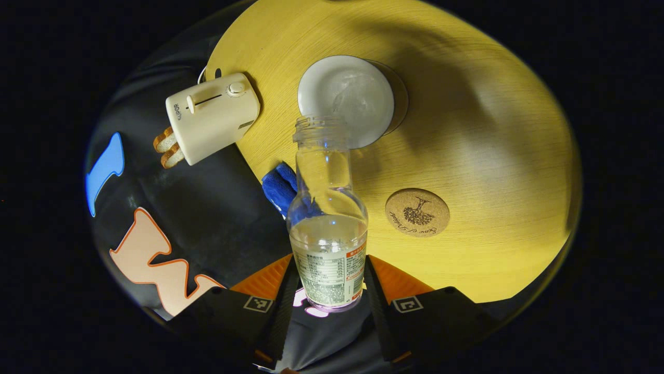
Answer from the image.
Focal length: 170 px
(1) please estimate depth for the surface at (325, 188)
In m, please.
Solution: 0.10
(2) how far apart the surface at (421, 133) and the surface at (244, 231)
In m, please.
Solution: 0.48
(3) Which one is less deep in the scene, the surface at (244, 231) or the surface at (230, 81)?
Solution: surface at (230, 81)
(4) If I drew a straight line from the surface at (324, 96) to the surface at (313, 284), how long would it be, in m?
Solution: 0.18
